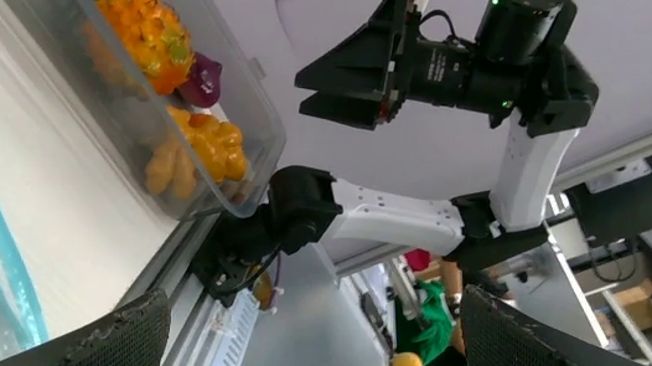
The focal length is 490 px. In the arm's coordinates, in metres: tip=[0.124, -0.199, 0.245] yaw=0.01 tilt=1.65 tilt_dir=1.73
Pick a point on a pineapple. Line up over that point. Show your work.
Pineapple: pixel (146, 25)
Spot straight below the gripper: left of the image
Error right in the image: about -0.050 m (measured parallel to the ground, though from here the point appears right of the landing spot)
Error up in the image: about 0.378 m
Image right, in the arm's axes = (cos(yaw), sin(yaw)) = (cos(0.01), sin(0.01)) = (1.000, 0.010)
Image up, in the arm's axes = (-sin(yaw), cos(yaw)) = (-0.010, 1.000)
Move = error right * image right + error up * image up = -0.050 * (1.000, 0.010) + 0.378 * (-0.010, 1.000) = (-0.054, 0.378) m
Target = tip + move = (0.124, -0.199) + (-0.054, 0.378) = (0.070, 0.179) m
Distance to move = sqrt((-0.054)^2 + 0.378^2) = 0.382 m
Lined up before the move (within 0.02 m)? 0.382 >= 0.02, so no
